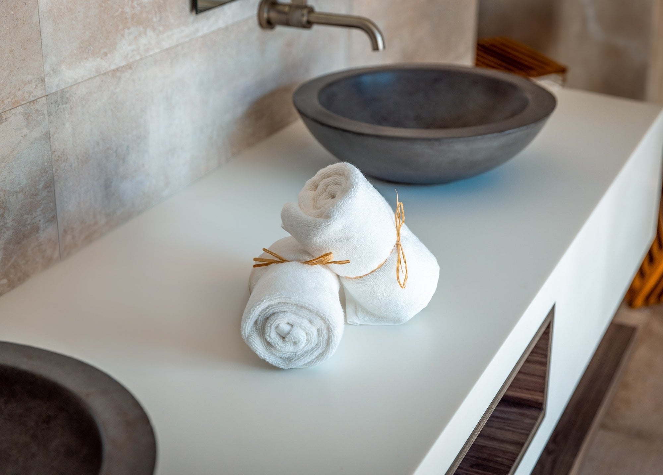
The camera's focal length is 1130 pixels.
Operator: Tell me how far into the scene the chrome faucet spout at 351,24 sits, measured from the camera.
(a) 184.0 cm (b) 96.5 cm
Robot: (a) 184.0 cm
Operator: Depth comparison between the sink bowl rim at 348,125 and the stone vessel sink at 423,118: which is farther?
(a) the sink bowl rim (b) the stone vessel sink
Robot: (b) the stone vessel sink
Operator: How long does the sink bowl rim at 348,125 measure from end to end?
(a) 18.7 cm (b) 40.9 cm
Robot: (b) 40.9 cm
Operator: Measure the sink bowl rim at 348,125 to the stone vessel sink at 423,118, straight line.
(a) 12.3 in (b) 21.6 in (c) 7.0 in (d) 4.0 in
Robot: (a) 12.3 in
